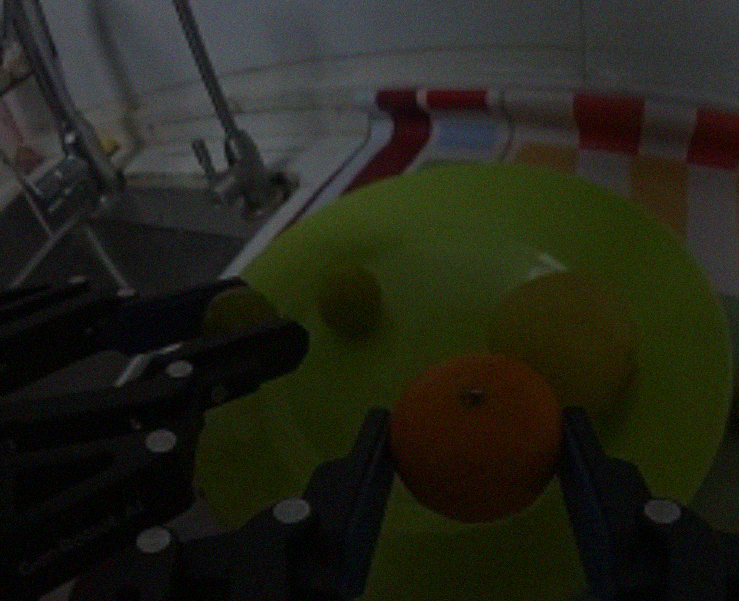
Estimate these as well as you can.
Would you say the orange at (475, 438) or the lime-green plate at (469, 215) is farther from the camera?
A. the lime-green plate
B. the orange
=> A
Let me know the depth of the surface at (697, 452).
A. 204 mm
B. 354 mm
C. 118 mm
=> C
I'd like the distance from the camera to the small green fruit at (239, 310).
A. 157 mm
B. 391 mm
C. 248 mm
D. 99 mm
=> A
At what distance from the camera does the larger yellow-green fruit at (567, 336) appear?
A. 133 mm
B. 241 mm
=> A
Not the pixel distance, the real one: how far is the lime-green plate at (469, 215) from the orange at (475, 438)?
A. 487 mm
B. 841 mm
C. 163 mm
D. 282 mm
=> C
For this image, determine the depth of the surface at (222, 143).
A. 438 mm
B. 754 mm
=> A
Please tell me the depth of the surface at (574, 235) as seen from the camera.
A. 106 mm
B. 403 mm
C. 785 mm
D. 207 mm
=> D
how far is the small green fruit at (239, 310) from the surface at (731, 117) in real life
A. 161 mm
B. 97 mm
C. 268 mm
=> C
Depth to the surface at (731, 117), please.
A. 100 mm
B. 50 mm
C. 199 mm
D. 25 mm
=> C
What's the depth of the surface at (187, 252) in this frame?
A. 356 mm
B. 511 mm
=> A
